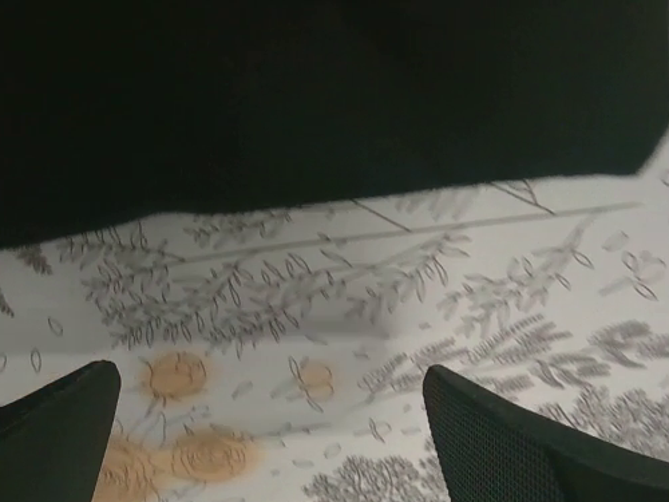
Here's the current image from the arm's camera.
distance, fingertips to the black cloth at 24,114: 8.9 centimetres
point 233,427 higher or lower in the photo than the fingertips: lower
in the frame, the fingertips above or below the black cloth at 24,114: below
